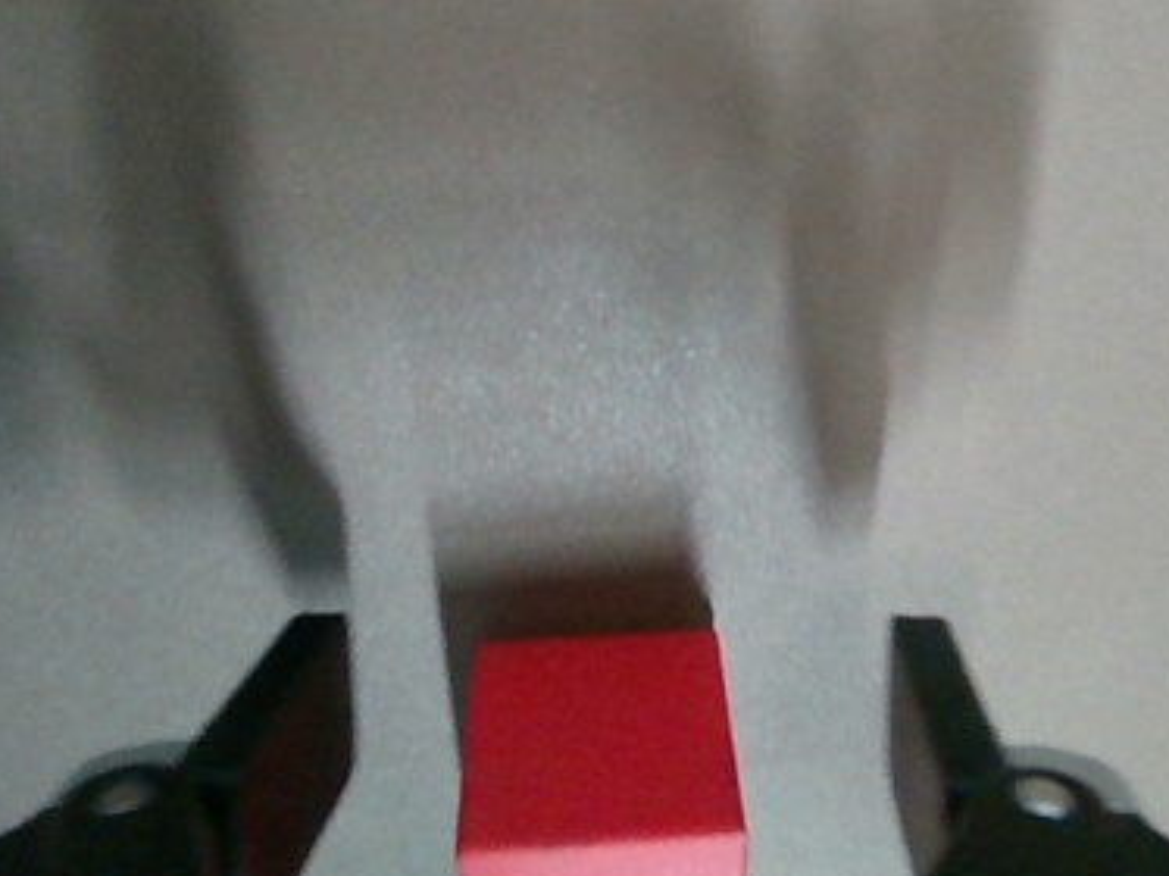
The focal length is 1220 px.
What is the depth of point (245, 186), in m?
0.137
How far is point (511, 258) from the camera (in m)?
0.143
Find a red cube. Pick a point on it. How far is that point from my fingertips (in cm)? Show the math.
Where the fingertips would meet: pixel (621, 719), depth ≈ 16.4 cm
Red cube: pixel (601, 808), depth ≈ 13.2 cm
Forward = object depth − fingertip depth = 13.2 − 16.4 = -3.2 cm
Right of the fingertips ≈ 0.0 cm
Down from the fingertips ≈ -0.2 cm
Total distance = √(forward² + right² + down²) = √((-3.2)² + 0.0² + (-0.2)²) = 3.2 cm
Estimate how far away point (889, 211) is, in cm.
14.6
